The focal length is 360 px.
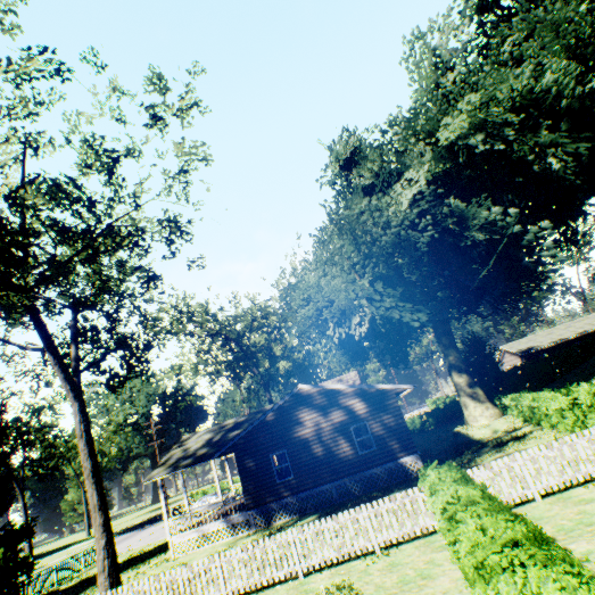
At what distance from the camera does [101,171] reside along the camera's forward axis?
15.6m

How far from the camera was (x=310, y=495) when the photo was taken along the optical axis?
20357 millimetres

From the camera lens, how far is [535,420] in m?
19.6

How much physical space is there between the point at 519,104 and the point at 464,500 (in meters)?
27.6

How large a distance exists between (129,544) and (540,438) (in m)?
35.8

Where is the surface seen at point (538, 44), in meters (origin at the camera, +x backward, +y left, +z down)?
(-18.32, -12.53, -13.05)

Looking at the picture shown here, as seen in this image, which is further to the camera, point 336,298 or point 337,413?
point 336,298

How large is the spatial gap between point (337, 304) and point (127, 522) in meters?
62.5

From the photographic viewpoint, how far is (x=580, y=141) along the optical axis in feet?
75.7

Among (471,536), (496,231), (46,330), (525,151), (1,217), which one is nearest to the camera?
(471,536)

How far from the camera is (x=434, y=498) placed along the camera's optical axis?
8075 millimetres

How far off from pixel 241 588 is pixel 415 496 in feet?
20.2

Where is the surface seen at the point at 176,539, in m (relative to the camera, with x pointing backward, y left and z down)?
(-21.28, 6.88, 14.02)

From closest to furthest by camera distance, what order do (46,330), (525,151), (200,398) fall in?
(46,330), (525,151), (200,398)

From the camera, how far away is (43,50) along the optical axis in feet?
44.4

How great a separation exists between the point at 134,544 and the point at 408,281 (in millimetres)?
33025

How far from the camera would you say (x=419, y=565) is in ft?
29.9

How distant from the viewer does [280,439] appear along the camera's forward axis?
70.6 feet

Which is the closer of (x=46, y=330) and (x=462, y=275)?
(x=46, y=330)

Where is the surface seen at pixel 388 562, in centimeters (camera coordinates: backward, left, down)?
(-1000, -258, 744)

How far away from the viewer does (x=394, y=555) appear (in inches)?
406

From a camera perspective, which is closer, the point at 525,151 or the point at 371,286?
the point at 525,151

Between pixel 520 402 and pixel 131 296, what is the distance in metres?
26.2
